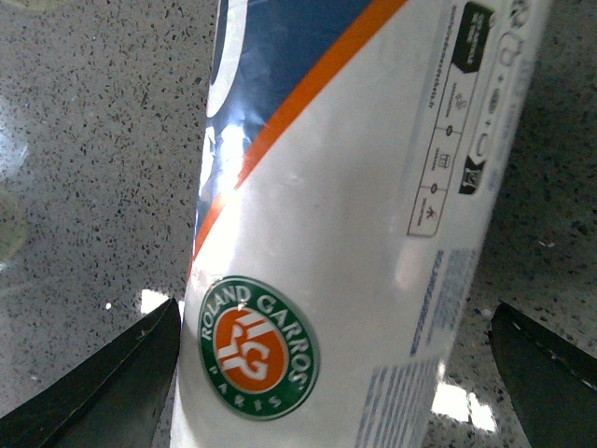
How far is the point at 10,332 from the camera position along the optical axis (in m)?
0.24

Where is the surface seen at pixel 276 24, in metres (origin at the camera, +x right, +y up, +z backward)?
(-0.004, 0.037, -0.067)

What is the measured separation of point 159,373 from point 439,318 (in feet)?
0.22

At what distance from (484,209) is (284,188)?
0.04m

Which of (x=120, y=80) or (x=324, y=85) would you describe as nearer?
(x=324, y=85)

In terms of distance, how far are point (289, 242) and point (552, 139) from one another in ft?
0.31

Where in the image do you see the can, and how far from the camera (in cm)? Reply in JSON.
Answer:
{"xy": [364, 187], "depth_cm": 6.9}

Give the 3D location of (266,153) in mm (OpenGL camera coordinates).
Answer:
(-6, 15, -72)

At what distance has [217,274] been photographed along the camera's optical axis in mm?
80

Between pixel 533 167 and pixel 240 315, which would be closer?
pixel 240 315

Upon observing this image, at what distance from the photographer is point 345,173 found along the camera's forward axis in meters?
0.07

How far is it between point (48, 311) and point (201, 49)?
17.6 cm

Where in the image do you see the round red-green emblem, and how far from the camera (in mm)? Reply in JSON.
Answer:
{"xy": [256, 348], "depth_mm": 77}

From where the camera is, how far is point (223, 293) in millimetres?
79

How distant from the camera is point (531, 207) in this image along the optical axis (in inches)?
4.66

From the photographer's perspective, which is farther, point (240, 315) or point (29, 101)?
point (29, 101)

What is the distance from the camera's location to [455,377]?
134 mm

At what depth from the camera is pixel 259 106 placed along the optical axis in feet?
0.23

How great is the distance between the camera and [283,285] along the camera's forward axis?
0.07 meters
